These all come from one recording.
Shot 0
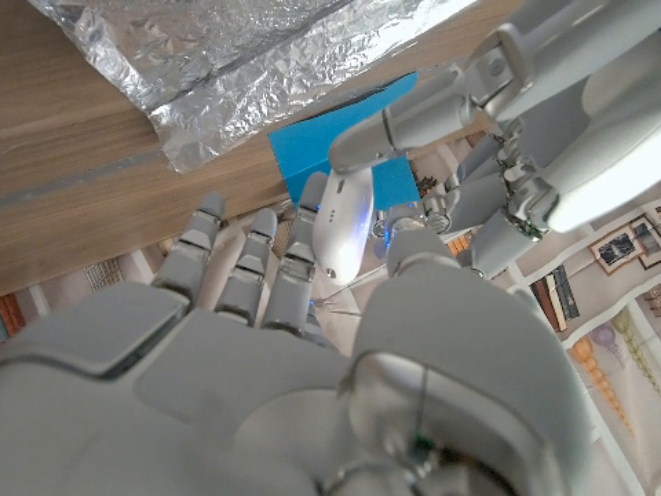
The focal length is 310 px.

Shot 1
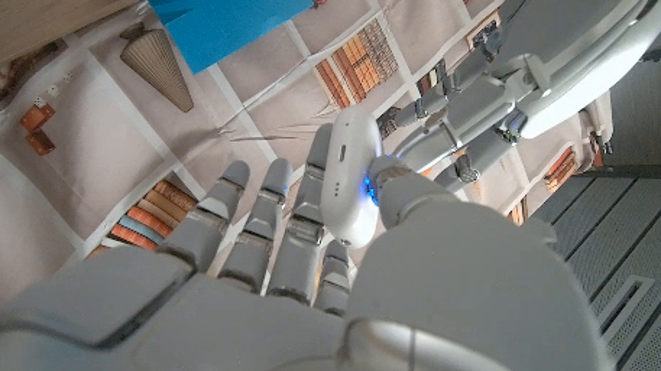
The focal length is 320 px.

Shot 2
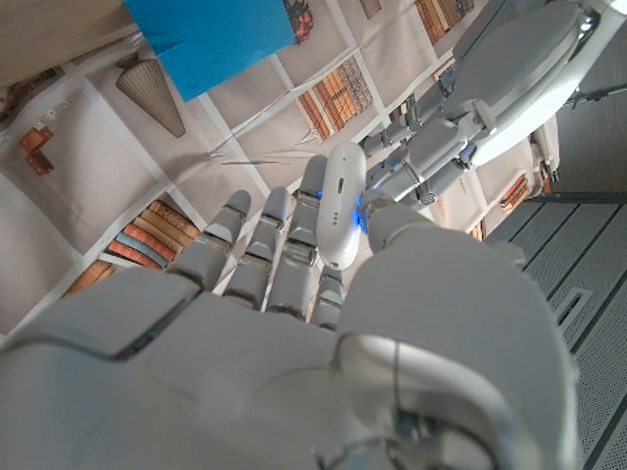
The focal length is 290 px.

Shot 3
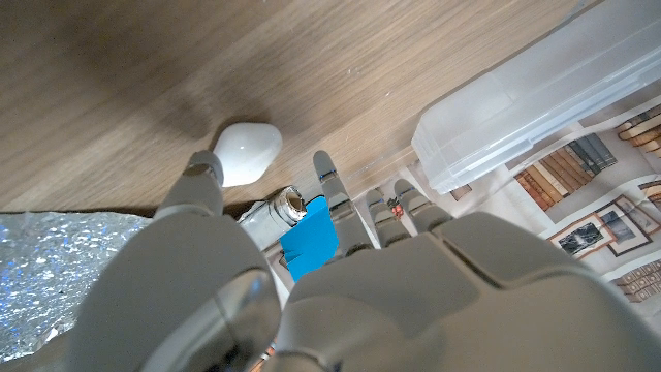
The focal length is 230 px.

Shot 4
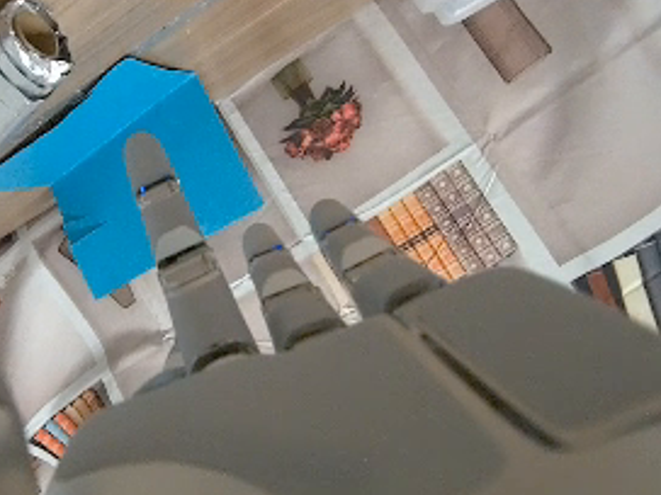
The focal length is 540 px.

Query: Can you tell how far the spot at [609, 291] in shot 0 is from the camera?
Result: Around 0.706m.
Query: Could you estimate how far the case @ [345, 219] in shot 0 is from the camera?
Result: Around 0.140m.
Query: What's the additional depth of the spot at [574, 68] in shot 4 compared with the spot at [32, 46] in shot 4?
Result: Around 0.412m.
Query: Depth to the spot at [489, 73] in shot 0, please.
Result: Around 0.106m.
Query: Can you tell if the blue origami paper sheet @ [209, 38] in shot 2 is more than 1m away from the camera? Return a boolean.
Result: False
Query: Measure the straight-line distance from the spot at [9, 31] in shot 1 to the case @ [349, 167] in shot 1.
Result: Around 0.498m.
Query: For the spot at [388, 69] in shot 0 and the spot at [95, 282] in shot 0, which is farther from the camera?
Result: The spot at [95, 282] in shot 0.
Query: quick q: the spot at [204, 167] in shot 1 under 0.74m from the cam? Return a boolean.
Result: True
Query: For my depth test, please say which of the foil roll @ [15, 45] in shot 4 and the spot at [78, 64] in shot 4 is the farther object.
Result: The spot at [78, 64] in shot 4.
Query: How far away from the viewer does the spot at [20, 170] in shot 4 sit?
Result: Around 0.458m.
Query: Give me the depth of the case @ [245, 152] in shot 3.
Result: Around 0.155m.
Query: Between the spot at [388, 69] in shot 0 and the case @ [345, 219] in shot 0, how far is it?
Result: Around 0.324m.
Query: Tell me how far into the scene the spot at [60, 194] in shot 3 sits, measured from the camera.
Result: Around 0.131m.
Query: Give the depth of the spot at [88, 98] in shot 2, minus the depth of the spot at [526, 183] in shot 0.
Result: 0.322m.
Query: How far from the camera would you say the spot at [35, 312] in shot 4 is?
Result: Around 0.661m.
